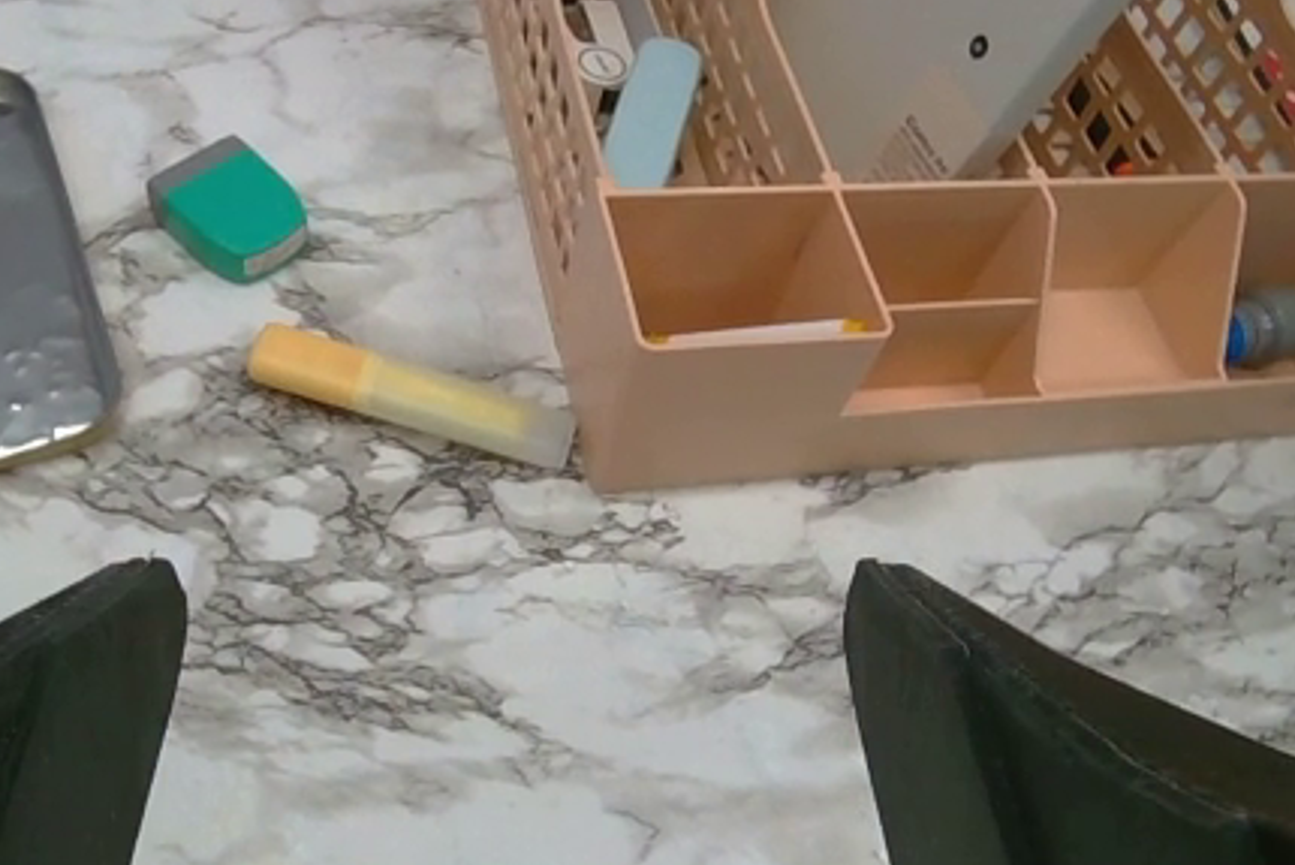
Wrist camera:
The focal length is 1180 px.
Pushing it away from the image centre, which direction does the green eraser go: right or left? left
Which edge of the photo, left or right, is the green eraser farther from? right
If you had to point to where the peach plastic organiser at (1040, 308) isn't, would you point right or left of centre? left
